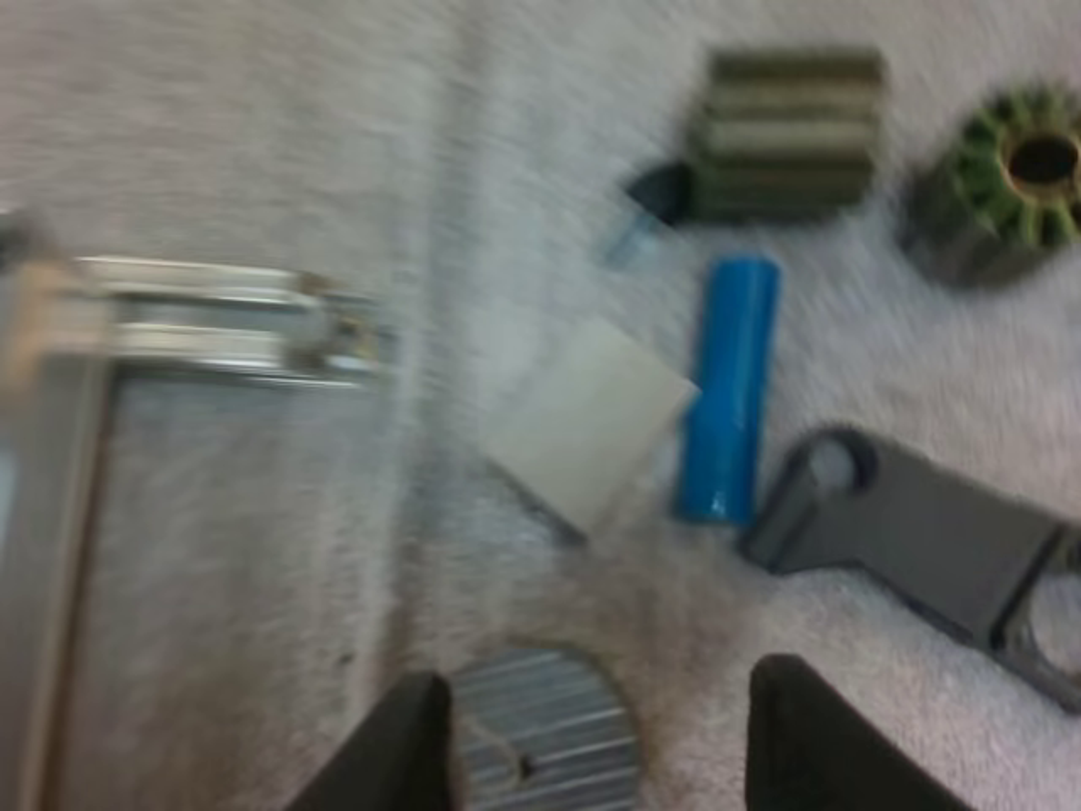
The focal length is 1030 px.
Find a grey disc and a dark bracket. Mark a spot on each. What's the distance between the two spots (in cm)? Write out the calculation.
Grey disc: at (546, 727), depth ≈ 21.6 cm
Dark bracket: at (963, 553), depth ≈ 23.4 cm
Offset across the image ≈ 10.0 cm
Depth offset = 23.4 - 21.6 = 1.8 cm
Total distance = sqrt(offset across the image^2 + depth offset^2) = sqrt(10.0^2 + 1.8^2) = 10.2 cm
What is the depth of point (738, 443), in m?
0.241
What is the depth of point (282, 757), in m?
0.244
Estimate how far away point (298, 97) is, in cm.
27.8
